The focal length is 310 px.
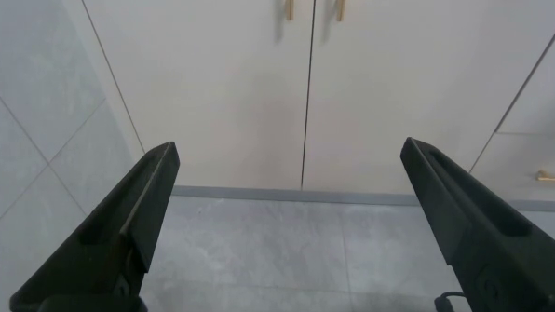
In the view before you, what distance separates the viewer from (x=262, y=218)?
0.945m

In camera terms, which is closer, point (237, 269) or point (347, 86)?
point (347, 86)

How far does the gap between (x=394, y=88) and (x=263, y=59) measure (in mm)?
274

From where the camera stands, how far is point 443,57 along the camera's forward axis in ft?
1.905

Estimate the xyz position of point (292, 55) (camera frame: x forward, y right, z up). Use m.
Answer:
(0.594, 0.029, 0.194)

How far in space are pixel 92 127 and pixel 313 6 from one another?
0.511m

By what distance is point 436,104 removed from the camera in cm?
65.1

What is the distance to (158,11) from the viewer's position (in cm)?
55.0

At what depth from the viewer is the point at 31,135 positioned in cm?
49.2

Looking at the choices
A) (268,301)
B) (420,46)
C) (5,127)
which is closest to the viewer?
(5,127)

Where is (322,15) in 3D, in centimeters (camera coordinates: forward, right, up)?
(54.1, 7.9, 24.6)

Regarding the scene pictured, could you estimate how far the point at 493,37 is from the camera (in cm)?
55.2

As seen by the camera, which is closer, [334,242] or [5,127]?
[5,127]

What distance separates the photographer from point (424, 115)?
0.673 meters

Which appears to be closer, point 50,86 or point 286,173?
point 50,86

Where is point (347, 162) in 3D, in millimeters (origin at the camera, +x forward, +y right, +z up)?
(783, 179, -18)

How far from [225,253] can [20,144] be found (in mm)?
560

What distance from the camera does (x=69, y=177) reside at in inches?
22.87

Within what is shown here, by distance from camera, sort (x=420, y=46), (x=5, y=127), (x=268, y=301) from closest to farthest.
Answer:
1. (x=5, y=127)
2. (x=420, y=46)
3. (x=268, y=301)

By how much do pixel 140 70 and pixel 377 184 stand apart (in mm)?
650

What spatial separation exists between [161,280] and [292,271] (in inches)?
14.10

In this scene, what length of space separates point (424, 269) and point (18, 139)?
0.946 metres

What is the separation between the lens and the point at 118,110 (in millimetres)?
706
